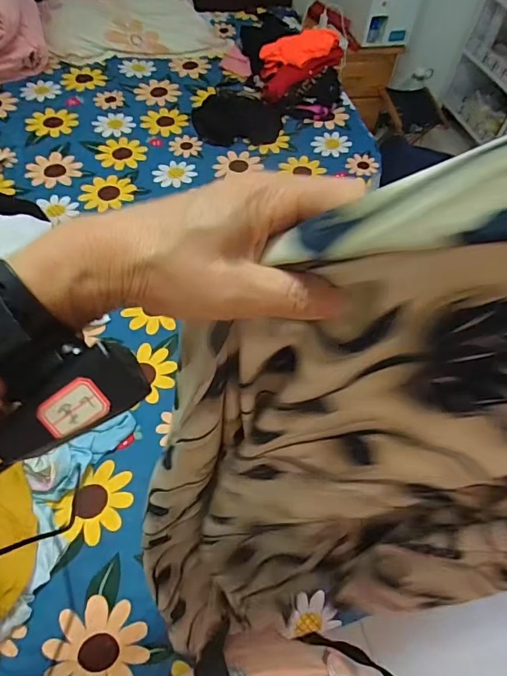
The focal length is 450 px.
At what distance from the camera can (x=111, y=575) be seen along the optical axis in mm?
791

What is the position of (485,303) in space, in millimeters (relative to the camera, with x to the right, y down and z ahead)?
(105, -16, 204)

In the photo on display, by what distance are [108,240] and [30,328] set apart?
0.05m

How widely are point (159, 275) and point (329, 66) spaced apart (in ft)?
5.78

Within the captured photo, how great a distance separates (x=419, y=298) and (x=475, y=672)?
6.898 feet

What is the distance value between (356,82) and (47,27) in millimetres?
1492

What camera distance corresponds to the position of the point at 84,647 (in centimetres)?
74.6

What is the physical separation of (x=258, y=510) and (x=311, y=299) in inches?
10.78

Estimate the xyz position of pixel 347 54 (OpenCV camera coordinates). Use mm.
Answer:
(470, -1414, 2254)

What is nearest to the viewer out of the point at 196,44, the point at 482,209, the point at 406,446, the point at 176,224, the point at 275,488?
the point at 482,209

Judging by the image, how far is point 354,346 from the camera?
0.23 metres

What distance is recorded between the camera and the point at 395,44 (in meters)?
2.23

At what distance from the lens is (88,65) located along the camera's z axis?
5.767 feet

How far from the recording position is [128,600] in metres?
0.77

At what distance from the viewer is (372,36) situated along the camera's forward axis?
7.112ft

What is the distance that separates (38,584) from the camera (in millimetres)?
762

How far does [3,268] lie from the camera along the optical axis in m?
0.18

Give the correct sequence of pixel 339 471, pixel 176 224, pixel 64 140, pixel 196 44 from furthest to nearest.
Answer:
pixel 196 44 > pixel 64 140 > pixel 339 471 > pixel 176 224

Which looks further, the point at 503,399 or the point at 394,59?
the point at 394,59

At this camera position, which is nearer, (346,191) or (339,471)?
(346,191)

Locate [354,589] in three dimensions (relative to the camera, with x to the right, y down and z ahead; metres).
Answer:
(0.125, 0.311, 0.559)

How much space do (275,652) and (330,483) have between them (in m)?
0.24

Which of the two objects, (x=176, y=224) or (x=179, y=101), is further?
(x=179, y=101)
